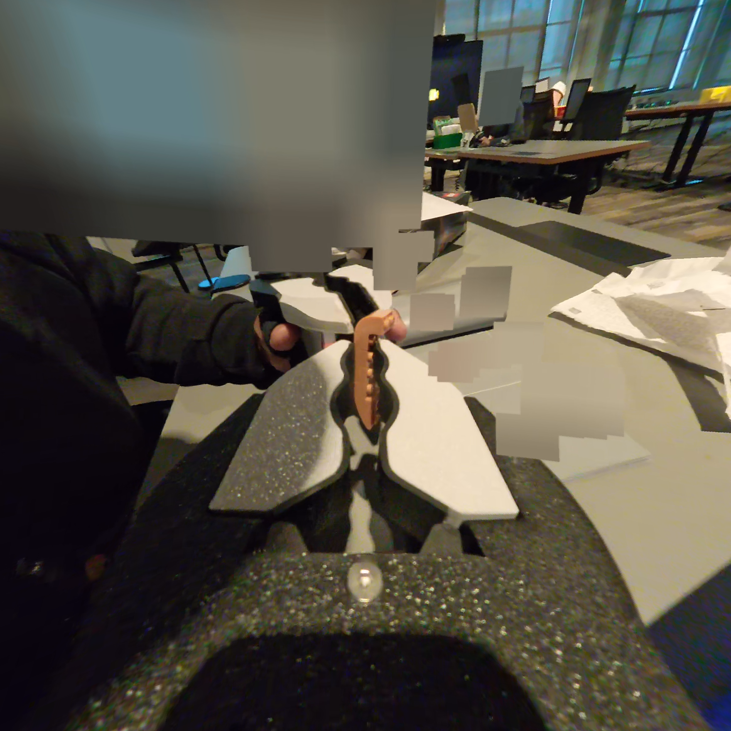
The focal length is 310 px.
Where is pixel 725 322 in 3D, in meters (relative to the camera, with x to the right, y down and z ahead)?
(0.297, -0.035, 0.257)

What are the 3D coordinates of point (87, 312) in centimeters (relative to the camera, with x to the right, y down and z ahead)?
(-23.2, -4.4, 25.9)

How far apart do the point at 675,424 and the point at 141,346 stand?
483 mm

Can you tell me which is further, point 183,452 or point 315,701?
point 183,452

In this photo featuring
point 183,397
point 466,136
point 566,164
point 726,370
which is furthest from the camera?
point 466,136

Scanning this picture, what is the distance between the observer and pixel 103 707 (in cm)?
3.7

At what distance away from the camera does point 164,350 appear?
0.323 metres

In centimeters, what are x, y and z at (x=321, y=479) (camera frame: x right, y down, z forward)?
(-1.0, 2.6, 6.9)

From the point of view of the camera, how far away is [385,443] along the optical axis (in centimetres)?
7.9

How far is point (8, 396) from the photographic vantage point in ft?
0.561

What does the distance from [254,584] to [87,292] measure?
0.354 m

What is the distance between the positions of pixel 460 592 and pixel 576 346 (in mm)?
338

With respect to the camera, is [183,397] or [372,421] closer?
[372,421]

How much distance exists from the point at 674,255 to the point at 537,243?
0.613 ft

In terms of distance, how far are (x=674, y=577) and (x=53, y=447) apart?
0.357 meters

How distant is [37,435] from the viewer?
18.2 centimetres

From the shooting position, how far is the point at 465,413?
8.9 cm

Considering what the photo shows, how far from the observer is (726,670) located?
134 mm

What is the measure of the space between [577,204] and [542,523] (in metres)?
2.903

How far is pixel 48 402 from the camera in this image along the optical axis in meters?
0.193

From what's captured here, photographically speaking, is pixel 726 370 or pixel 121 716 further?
pixel 726 370

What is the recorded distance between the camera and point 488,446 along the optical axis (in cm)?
7.9

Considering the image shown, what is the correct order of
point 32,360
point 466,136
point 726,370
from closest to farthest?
point 32,360 < point 726,370 < point 466,136
